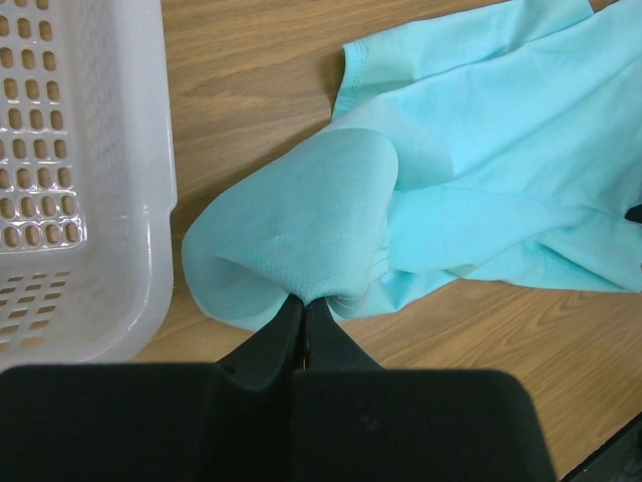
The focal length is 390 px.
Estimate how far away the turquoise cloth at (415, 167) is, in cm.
29.2
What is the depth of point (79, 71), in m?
0.213
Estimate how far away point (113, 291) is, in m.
0.172
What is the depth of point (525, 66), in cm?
31.8
